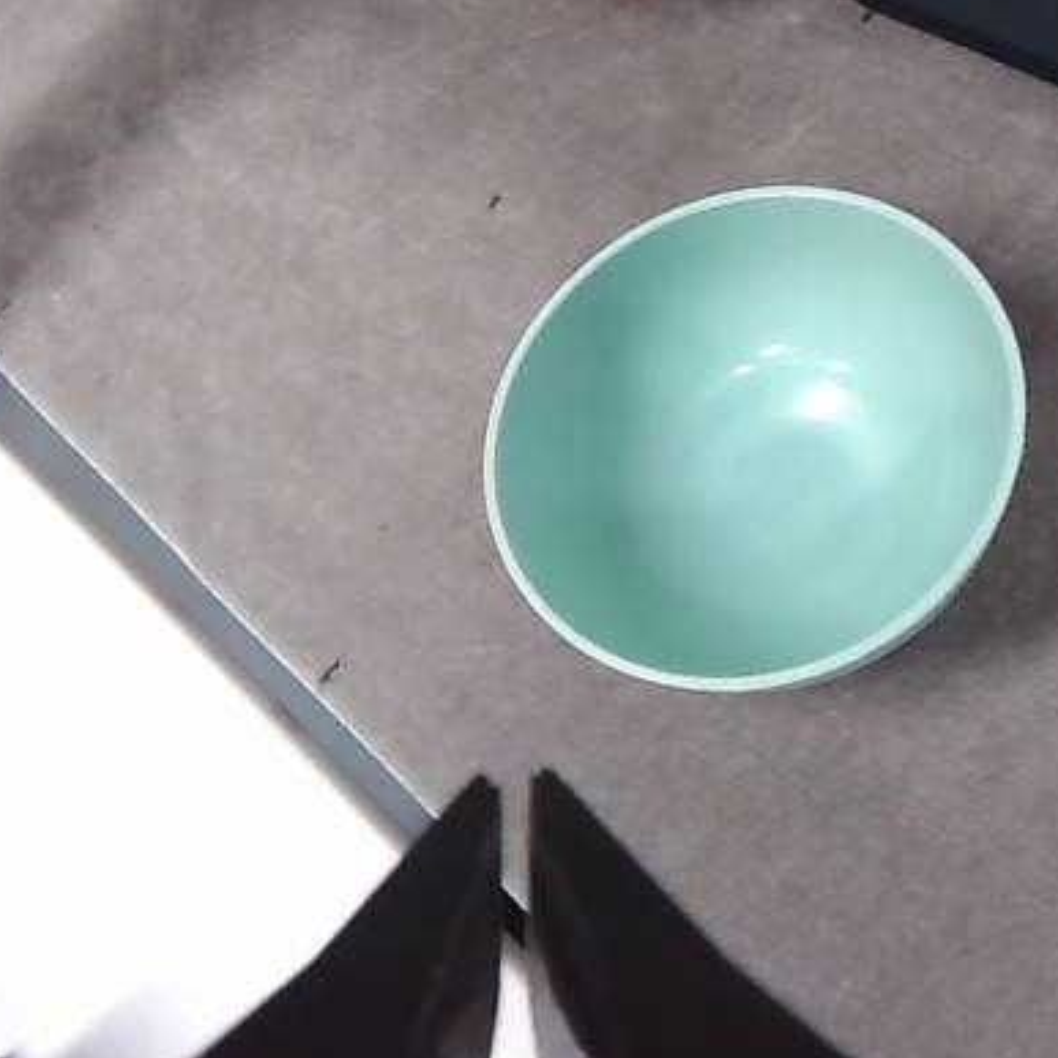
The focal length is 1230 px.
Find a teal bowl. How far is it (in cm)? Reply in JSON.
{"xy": [755, 425], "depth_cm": 32.6}
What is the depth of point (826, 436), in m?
0.318
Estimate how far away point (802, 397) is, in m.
0.322
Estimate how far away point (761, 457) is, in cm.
32.4
